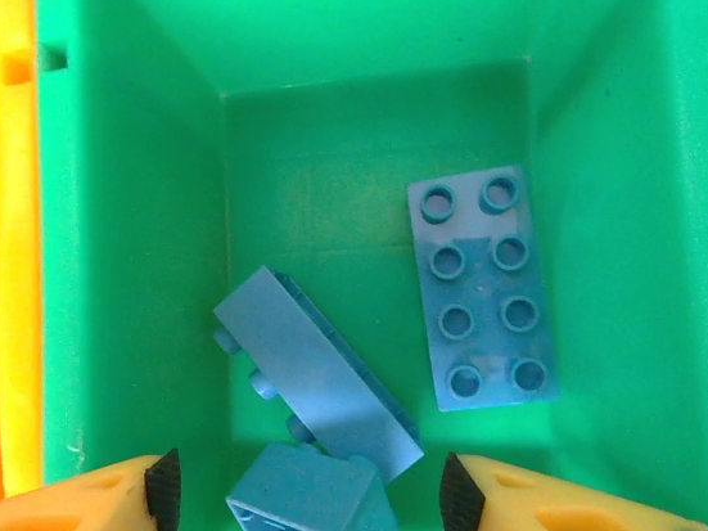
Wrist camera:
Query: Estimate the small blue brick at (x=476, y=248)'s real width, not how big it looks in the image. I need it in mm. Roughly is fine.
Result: 30
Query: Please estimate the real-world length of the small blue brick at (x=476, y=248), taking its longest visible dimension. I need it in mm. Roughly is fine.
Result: 62
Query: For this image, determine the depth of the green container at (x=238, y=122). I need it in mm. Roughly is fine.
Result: 168
